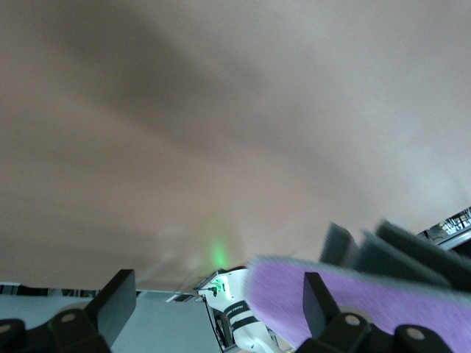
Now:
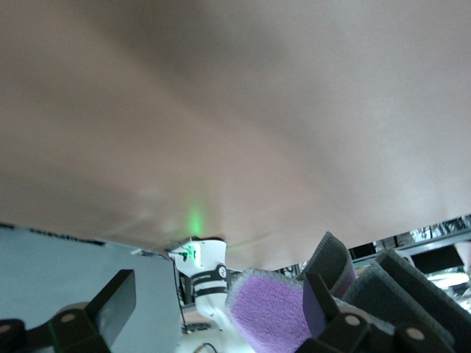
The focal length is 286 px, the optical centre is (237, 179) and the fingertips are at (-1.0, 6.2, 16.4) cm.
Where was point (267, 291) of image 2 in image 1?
[277, 275]
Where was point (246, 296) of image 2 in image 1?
[260, 284]
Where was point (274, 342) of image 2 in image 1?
[292, 319]
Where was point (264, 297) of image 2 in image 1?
[276, 281]
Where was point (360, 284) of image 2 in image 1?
[360, 256]
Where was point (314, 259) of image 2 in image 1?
[324, 249]
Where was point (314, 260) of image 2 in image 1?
[324, 251]
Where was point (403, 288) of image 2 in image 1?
[401, 251]
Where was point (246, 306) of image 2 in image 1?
[261, 293]
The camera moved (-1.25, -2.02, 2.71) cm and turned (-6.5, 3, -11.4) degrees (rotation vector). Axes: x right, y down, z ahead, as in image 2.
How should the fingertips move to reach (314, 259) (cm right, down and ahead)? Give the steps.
Match in image 1: (324, 249)
Lens distortion: small
Without the rotation = (324, 249) rotated by (6.5, -3, 11.4) degrees = (294, 229)
Shift in y = 229 - 259 = -30 px
Pixels from centre = 229 - 179 = 50 px
Depth = (focal length · move down - pixels from centre · move ahead) / shift = (286 · (-2.02) - 50 · 2.71) / (-30) = (-577.72 - 135.5) / (-30) = -713.22 / (-30) = 23.8 cm
Right of the camera = (x - centre x) · depth / focal length = (314 - 237) · 23.8 / 286 = 6.4 cm
Down from the camera = (y - centre y) · depth / focal length = (259 - 179) · 23.8 / 286 = 6.7 cm
Offset = (right, down, depth) - fingertips = (6.4, 6.7, 23.8) - (-1.0, 6.2, 16.4) = (7.4, 0.5, 7.4) cm
If I closed now, would that point be between the fingertips? no
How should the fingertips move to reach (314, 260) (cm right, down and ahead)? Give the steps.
Match in image 1: (324, 251)
Lens distortion: small
Without the rotation = (324, 251) rotated by (6.5, -3, 11.4) degrees = (294, 230)
Shift in y = 230 - 260 = -30 px
Pixels from centre = 230 - 179 = 51 px
Depth = (focal length · move down - pixels from centre · move ahead) / shift = (286 · (-2.02) - 51 · 2.71) / (-30) = (-577.72 - 138.21) / (-30) = -715.93 / (-30) = 23.9 cm
Right of the camera = (x - centre x) · depth / focal length = (314 - 237) · 23.9 / 286 = 6.4 cm
Down from the camera = (y - centre y) · depth / focal length = (260 - 179) · 23.9 / 286 = 6.8 cm
Offset = (right, down, depth) - fingertips = (6.4, 6.8, 23.9) - (-1.0, 6.2, 16.4) = (7.4, 0.6, 7.5) cm
If I closed now, would that point be between the fingertips? no
